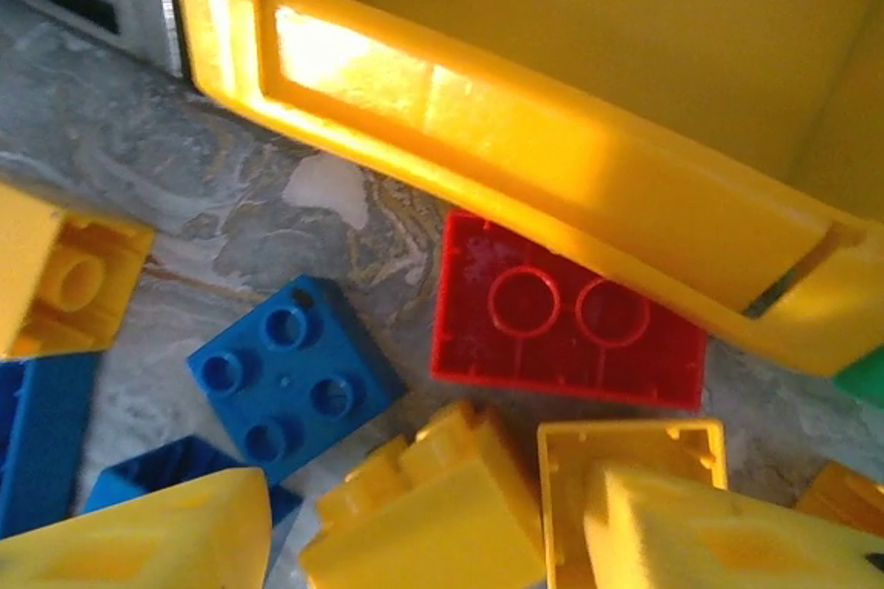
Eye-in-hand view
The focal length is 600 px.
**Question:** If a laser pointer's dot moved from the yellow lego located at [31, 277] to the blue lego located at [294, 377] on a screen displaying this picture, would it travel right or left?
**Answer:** right

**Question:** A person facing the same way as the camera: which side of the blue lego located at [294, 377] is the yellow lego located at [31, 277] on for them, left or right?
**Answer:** left

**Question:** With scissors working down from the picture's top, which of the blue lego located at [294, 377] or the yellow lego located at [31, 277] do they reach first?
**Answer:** the yellow lego

